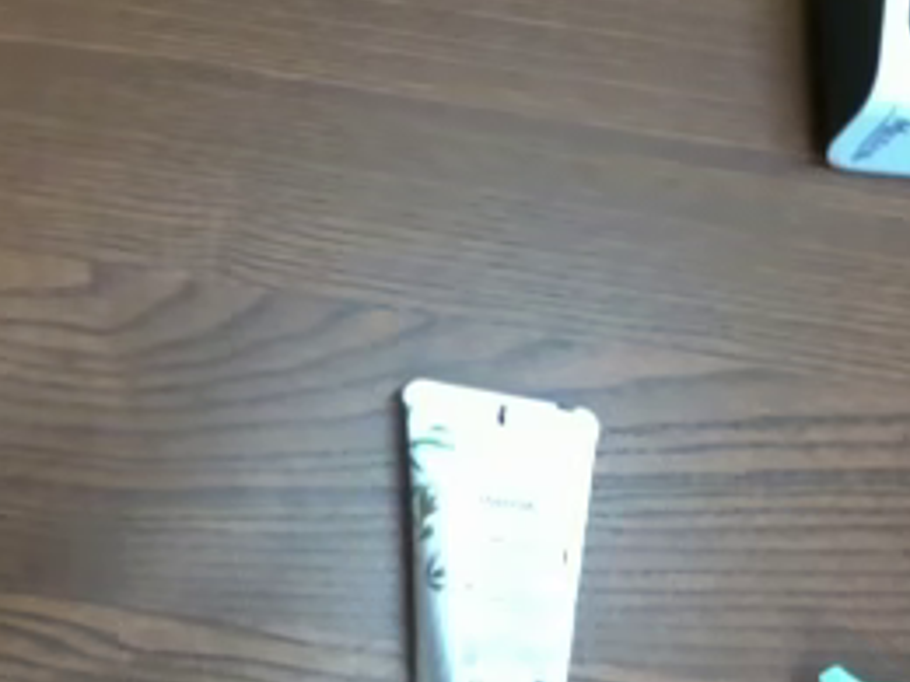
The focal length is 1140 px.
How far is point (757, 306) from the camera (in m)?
0.459
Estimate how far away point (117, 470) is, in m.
0.414
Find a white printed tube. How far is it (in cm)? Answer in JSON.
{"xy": [502, 445], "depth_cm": 42.0}
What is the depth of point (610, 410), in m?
0.439
